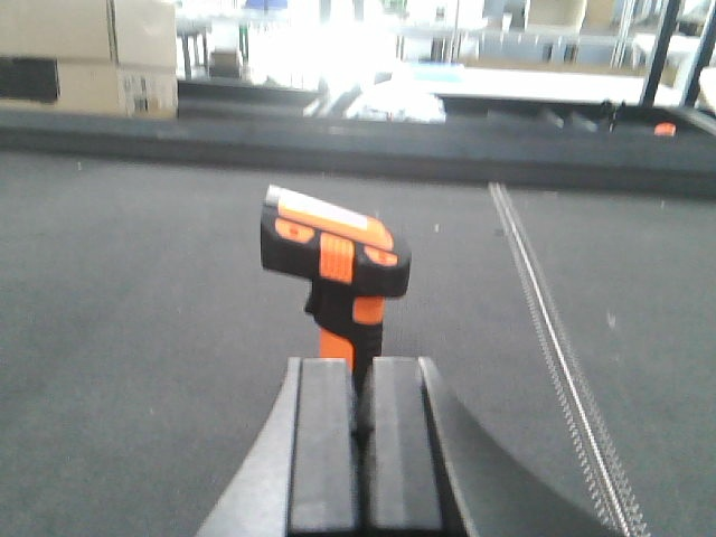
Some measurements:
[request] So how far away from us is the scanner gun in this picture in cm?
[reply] 33.1 cm
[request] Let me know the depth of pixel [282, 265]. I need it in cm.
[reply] 32.9 cm
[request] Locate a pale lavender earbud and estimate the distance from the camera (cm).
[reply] no pale lavender earbud visible
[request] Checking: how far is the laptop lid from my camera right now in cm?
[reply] no laptop lid visible
